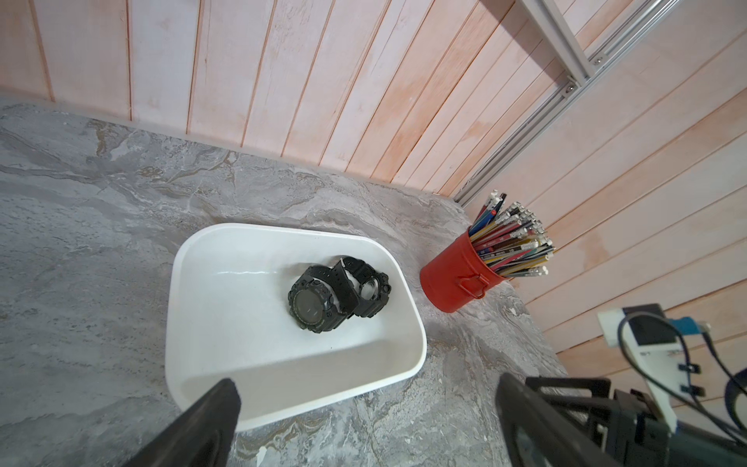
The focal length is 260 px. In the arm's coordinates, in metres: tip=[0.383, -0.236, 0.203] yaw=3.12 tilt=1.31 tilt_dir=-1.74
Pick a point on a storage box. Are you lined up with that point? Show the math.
Storage box: pixel (174, 308)
Going straight down, the gripper lands at: (248, 463)
Offset right in the picture ≈ -0.088 m
Offset up in the picture ≈ 0.067 m
Picture right, in the arm's axes = (cos(yaw), sin(yaw)) = (cos(3.12), sin(3.12)) = (-1.000, 0.022)
Picture up, in the arm's axes = (-sin(yaw), cos(yaw)) = (-0.022, -1.000)
Move = offset right * picture right + offset up * picture up = -0.088 * (-1.000, 0.022) + 0.067 * (-0.022, -1.000) = (0.087, -0.069) m
Target = tip + move = (0.383, -0.236) + (0.087, -0.069) = (0.470, -0.305) m
Length of the move = sqrt(0.087^2 + (-0.069)^2) = 0.111 m
Lined up (within 0.02 m)? 0.111 >= 0.02, so no
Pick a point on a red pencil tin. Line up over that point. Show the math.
Red pencil tin: pixel (453, 279)
Going straight down, the gripper lands at: (248, 463)
Offset right in the picture ≈ 0.224 m
Offset up in the picture ≈ 0.215 m
Picture right, in the arm's axes = (cos(yaw), sin(yaw)) = (cos(3.12), sin(3.12)) = (-1.000, 0.022)
Picture up, in the arm's axes = (-sin(yaw), cos(yaw)) = (-0.022, -1.000)
Move = offset right * picture right + offset up * picture up = 0.224 * (-1.000, 0.022) + 0.215 * (-0.022, -1.000) = (-0.229, -0.210) m
Target = tip + move = (0.383, -0.236) + (-0.229, -0.210) = (0.154, -0.446) m
Length of the move = sqrt((-0.229)^2 + (-0.210)^2) = 0.311 m
Lined up to begin with (within 0.02 m)? 0.311 >= 0.02, so no
